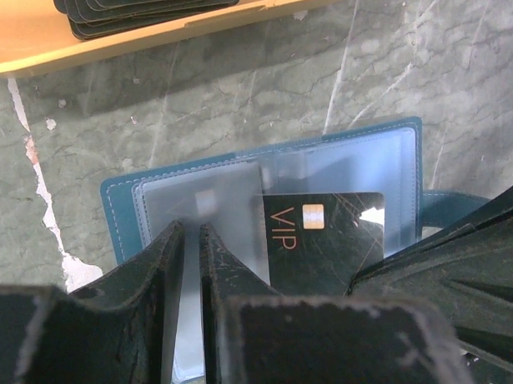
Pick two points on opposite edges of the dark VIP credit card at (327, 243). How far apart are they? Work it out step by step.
True size ≈ 4.8 cm
Edges: (267, 246), (383, 242)
Size in the image = √((383 - 267)² + (246 - 242)²) = 116 px
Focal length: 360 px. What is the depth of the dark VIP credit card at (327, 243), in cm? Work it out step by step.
Depth = focal length · true size / size in the image = 360 · 4.8 / 116 = 14.9 cm
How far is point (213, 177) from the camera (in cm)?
15.5
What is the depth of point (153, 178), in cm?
14.9
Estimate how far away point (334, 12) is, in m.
0.157
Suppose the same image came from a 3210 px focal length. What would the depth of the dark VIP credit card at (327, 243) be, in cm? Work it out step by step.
Depth = focal length · true size / size in the image = 3210 · 4.8 / 116 = 132.8 cm
